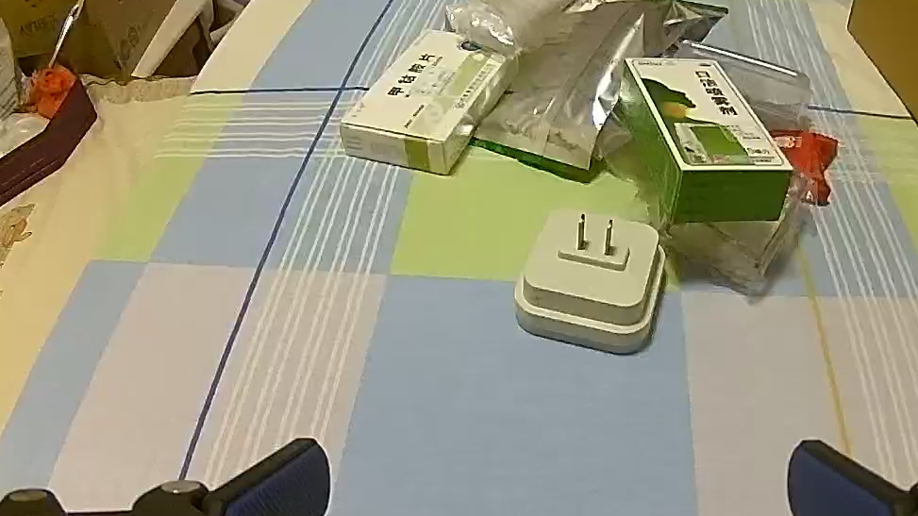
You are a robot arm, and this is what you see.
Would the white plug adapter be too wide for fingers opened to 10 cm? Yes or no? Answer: No
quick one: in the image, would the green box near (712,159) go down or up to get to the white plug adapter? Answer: Down
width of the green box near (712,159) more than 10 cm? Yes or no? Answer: No
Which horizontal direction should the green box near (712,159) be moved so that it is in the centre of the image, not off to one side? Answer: Left
